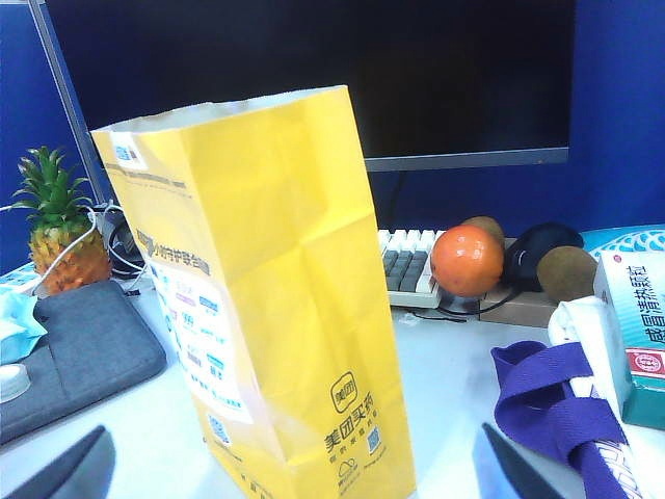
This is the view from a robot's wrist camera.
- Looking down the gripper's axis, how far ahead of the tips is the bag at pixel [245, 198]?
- Something like 5.1 inches.
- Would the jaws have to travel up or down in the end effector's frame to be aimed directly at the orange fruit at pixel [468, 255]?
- It's down in the gripper's frame.
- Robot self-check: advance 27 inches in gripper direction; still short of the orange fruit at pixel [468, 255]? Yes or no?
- no
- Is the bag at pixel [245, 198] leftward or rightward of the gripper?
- Left.
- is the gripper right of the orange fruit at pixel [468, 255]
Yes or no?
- no
